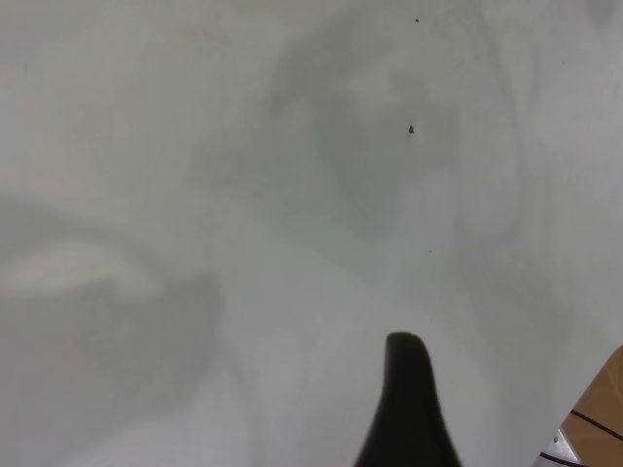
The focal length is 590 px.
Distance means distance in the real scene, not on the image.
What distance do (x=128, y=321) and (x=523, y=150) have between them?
281mm

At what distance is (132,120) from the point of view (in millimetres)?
281

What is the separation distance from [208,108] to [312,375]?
0.152 metres

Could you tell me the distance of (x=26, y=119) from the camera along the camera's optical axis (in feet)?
0.850

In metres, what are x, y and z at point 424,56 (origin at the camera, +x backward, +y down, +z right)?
(-0.368, -0.113, 0.066)

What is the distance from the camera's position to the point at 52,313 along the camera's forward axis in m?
0.263

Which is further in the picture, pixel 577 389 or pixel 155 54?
pixel 577 389

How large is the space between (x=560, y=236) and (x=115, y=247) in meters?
0.306

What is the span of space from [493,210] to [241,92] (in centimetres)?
18.6

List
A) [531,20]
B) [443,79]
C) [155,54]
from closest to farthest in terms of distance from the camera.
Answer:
[155,54] < [443,79] < [531,20]

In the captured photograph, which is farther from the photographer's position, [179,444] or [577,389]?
[577,389]

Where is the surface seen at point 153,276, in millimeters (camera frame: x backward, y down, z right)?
(-285, 17, -79)

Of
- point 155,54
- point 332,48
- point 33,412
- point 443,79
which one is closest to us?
point 33,412

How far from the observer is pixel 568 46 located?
435mm

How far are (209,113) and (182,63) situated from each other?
26mm

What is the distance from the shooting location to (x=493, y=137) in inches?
15.56

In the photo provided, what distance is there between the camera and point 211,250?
300 mm

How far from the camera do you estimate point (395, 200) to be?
1.167 ft

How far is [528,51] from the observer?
0.413 m

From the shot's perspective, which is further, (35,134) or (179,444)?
(179,444)

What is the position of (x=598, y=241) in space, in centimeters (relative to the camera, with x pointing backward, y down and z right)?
(-44.9, 0.1, 20.9)

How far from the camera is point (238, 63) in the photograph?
0.307 meters

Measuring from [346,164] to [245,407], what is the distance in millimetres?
143
